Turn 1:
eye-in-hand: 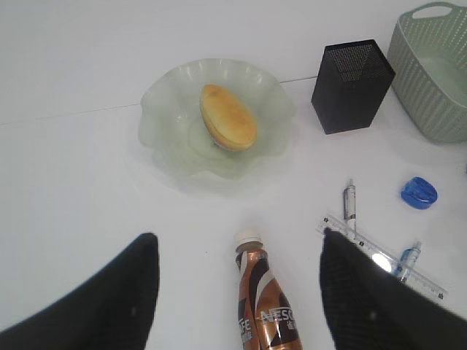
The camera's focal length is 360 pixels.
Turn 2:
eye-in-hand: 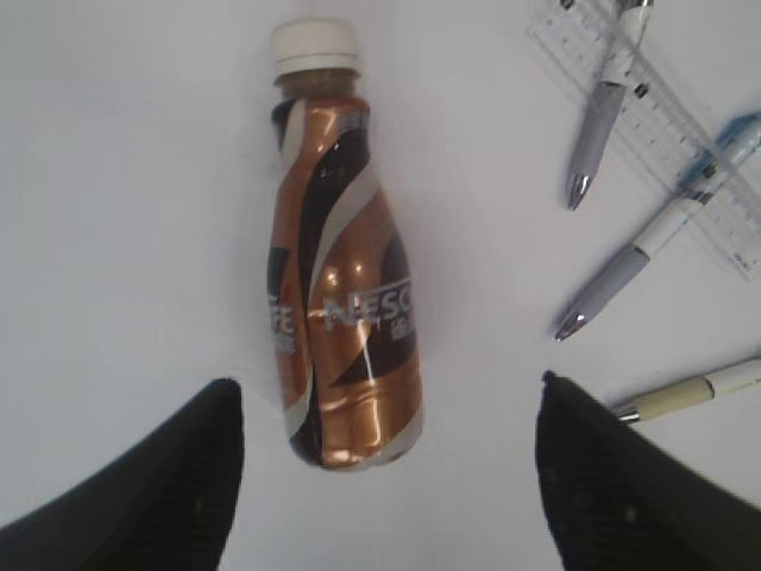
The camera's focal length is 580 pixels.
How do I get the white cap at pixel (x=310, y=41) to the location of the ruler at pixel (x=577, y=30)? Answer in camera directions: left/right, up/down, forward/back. 10.9 cm to the right, 2.2 cm up and 4.4 cm forward
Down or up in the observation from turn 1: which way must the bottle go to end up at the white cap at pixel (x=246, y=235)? up
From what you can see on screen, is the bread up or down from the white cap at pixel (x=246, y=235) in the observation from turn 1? up
